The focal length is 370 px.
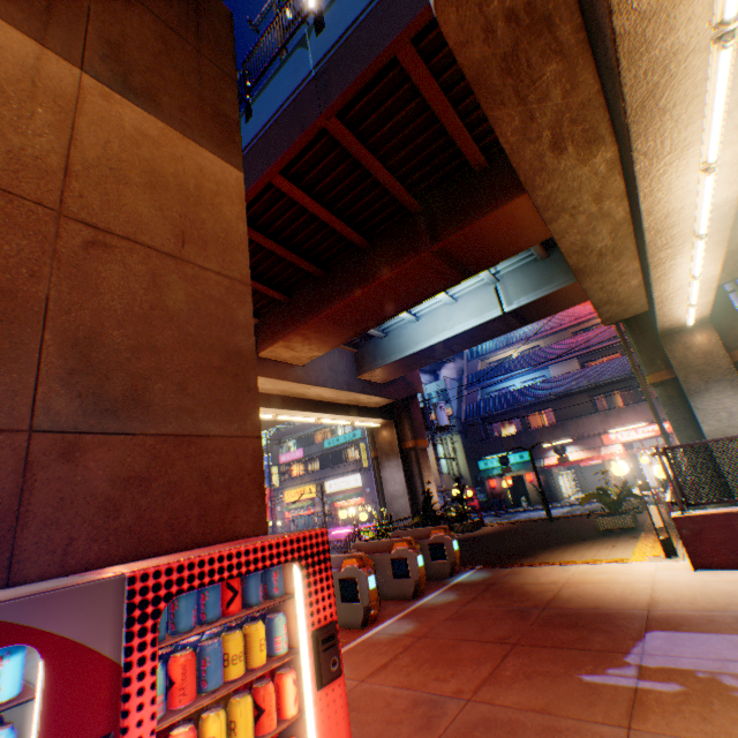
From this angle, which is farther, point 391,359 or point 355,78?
point 391,359

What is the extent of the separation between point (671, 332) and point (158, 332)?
1689 cm

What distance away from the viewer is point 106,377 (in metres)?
2.41

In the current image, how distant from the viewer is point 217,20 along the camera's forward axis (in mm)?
4824

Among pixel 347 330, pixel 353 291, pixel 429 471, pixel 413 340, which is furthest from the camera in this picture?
pixel 429 471

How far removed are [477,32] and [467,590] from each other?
381 inches

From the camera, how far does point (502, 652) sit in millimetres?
4867

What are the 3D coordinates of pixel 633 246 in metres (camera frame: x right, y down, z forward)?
(6.40, -2.97, 8.92)

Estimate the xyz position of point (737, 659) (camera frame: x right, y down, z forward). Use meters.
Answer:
(3.80, 2.99, 3.80)

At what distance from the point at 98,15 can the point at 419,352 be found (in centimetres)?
1332

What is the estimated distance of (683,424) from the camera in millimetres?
13383

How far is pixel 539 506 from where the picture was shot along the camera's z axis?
26.1m

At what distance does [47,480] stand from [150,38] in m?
4.38

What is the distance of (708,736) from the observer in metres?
2.87

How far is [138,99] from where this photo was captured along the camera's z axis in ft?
11.1

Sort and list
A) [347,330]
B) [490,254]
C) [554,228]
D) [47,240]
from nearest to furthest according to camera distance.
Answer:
[47,240] → [554,228] → [490,254] → [347,330]

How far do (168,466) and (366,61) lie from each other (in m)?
7.35

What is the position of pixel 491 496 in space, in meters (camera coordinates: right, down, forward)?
(10.01, 10.38, 30.06)

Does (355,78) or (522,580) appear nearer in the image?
(355,78)

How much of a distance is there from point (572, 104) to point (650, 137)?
1.19 metres

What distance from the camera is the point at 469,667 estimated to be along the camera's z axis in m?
4.62

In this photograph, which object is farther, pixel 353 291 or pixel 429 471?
pixel 429 471

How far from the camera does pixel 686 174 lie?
19.6 feet
